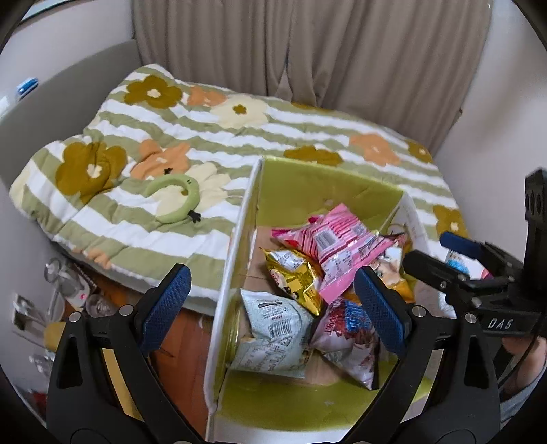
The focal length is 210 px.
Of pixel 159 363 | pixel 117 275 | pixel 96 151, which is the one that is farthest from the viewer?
pixel 159 363

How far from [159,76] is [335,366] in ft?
4.29

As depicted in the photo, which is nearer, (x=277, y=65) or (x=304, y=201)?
(x=304, y=201)

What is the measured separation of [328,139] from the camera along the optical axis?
35.39 inches

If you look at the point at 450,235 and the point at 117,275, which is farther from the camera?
the point at 117,275

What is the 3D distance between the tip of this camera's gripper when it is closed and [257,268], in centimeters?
18.4

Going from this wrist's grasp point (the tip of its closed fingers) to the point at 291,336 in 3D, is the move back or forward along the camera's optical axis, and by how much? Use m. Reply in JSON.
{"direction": "forward", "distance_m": 0.066}

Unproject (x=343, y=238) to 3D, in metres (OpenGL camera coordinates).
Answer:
(0.083, -0.034, -0.240)

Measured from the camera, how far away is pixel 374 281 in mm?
92

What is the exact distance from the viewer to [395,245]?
0.895 feet

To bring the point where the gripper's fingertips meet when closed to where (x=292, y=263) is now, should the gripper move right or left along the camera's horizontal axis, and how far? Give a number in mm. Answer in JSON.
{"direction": "right", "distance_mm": 24}

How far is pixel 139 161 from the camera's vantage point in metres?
0.62

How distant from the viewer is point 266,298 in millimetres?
225

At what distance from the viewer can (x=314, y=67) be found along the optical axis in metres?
0.97

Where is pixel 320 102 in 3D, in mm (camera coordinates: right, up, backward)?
(295, 666, -1162)

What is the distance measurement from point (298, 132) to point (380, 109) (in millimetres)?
694

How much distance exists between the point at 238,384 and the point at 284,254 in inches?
7.02

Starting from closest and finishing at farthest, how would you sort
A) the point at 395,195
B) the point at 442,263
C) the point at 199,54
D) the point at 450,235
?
the point at 442,263 → the point at 450,235 → the point at 395,195 → the point at 199,54

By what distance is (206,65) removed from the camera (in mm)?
1050

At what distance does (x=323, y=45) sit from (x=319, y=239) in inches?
44.54

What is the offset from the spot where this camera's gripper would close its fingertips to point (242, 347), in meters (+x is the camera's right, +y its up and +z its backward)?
(-0.031, -0.106, -0.052)

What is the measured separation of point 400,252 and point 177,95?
1.10 m

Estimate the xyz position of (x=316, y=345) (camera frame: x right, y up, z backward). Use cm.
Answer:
(4.5, -14.1, -18.4)

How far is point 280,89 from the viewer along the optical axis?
3.584 ft

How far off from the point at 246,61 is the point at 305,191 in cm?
113.4

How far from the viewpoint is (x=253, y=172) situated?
255 mm

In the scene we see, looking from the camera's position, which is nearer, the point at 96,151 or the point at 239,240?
the point at 239,240
